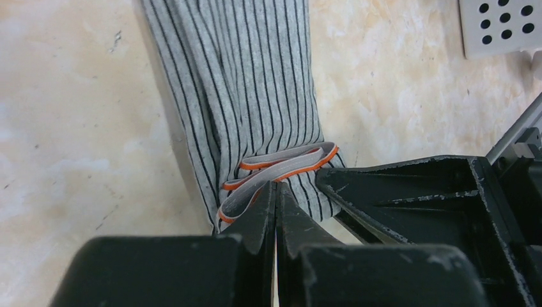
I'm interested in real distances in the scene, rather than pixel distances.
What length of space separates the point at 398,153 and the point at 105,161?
217mm

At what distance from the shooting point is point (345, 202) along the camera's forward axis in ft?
0.495

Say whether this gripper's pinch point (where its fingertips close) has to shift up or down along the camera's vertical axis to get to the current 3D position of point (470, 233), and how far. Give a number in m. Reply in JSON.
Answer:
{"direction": "down", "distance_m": 0.019}

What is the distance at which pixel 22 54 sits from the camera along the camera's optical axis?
0.358 ft

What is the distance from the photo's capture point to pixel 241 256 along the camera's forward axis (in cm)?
3.9

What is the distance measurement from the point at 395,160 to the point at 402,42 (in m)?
0.102

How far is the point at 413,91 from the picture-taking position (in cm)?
24.8

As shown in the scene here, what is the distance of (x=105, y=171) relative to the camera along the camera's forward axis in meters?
0.125

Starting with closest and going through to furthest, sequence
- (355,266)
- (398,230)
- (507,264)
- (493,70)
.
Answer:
1. (355,266)
2. (507,264)
3. (398,230)
4. (493,70)

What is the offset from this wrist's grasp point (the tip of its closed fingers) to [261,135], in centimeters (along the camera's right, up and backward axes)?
(-0.8, 3.0, -0.7)

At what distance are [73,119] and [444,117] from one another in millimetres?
304

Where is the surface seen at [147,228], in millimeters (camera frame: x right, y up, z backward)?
(-63, -37, -136)

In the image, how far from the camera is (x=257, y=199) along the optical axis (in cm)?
11.8

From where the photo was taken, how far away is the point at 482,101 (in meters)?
0.320

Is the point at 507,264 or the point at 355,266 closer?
the point at 355,266

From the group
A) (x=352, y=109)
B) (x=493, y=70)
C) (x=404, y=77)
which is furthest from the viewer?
(x=493, y=70)

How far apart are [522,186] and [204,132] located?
15.2 centimetres

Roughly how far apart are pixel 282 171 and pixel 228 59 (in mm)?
67

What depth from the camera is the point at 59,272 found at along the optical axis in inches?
4.63

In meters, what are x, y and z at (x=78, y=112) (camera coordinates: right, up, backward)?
(-0.086, 0.018, -0.119)

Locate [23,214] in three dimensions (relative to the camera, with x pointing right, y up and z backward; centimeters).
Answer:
(-10.2, -2.5, -11.1)

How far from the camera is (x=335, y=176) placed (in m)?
0.164

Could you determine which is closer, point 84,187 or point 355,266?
point 355,266

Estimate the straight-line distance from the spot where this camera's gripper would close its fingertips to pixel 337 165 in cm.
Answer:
4.7

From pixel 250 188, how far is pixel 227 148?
0.082 feet

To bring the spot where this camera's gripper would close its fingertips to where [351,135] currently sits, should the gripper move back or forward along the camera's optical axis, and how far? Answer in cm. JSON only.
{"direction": "forward", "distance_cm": 5.9}

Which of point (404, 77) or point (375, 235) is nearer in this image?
point (375, 235)
